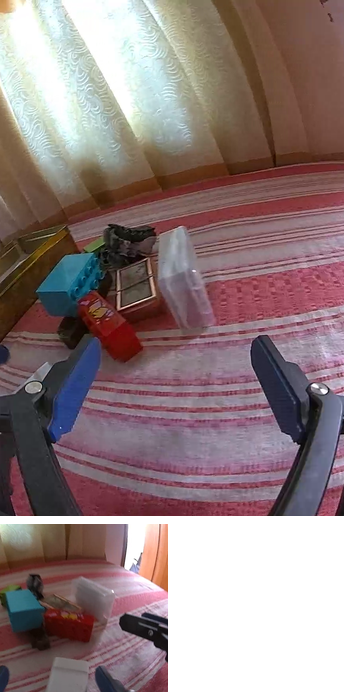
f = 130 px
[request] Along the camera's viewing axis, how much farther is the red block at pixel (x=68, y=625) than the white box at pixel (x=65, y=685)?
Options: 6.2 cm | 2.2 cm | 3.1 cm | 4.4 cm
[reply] 6.2 cm
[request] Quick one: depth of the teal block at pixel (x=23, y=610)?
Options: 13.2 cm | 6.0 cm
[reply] 13.2 cm
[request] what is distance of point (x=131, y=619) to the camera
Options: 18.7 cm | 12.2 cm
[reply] 12.2 cm
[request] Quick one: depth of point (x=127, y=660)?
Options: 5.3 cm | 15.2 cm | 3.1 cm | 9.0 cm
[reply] 15.2 cm
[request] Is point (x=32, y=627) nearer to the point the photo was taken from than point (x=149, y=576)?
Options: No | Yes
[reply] Yes
